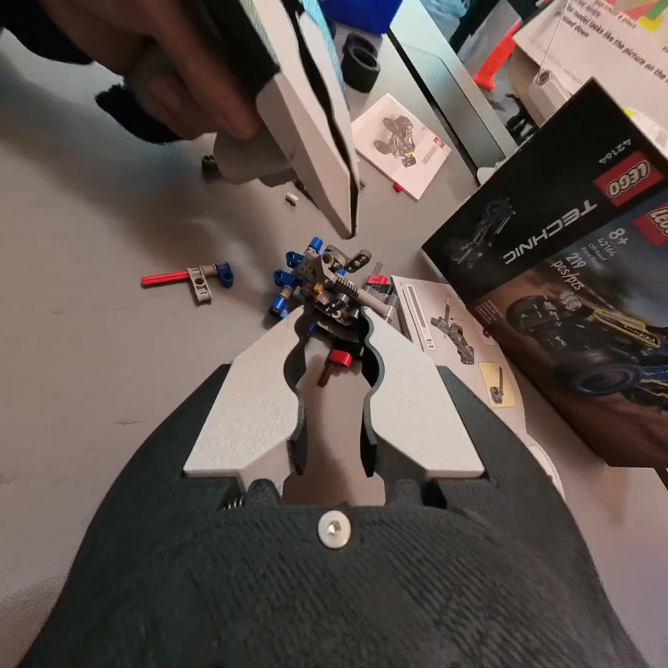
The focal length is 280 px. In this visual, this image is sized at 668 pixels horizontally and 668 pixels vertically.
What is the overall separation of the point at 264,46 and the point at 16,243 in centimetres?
15.3

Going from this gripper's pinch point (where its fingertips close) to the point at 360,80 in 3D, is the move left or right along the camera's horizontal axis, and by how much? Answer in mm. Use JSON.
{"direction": "right", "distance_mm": 30}

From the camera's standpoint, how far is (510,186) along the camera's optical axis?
19.1 centimetres

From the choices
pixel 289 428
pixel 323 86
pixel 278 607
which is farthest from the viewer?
pixel 323 86

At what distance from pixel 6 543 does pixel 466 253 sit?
303 millimetres

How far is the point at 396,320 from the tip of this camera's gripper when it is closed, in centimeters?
8.6

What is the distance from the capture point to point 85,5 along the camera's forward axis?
11.6cm

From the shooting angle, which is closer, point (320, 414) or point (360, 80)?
point (320, 414)

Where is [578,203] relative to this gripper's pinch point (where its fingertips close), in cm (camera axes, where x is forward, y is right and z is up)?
(1.7, 14.8, 6.5)

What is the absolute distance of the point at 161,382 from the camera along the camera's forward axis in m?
0.144

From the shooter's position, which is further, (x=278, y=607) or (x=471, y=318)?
(x=471, y=318)

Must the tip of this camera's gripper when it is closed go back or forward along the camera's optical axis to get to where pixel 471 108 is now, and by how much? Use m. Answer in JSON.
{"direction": "forward", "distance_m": 0.294}

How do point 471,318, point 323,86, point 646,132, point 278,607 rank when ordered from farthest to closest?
point 471,318, point 646,132, point 323,86, point 278,607

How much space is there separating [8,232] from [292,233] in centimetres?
15.3

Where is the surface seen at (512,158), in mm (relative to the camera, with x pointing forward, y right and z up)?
(183, 116, 115)

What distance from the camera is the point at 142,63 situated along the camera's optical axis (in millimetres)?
135

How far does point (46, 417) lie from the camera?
0.399 feet

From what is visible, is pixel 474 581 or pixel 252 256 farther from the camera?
pixel 252 256

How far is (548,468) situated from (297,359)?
220 millimetres

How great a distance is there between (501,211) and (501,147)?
1.106 ft

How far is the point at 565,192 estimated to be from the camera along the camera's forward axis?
17.2cm

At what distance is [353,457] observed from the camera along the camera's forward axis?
6.61 inches

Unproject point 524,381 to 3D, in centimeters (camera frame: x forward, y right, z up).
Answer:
(25.3, 17.2, -4.3)

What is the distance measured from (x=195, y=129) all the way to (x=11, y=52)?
0.500ft

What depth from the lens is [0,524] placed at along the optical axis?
0.106 meters

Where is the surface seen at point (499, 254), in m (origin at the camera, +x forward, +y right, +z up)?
(0.215, 0.127, 0.061)

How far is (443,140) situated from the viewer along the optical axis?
14.49 inches
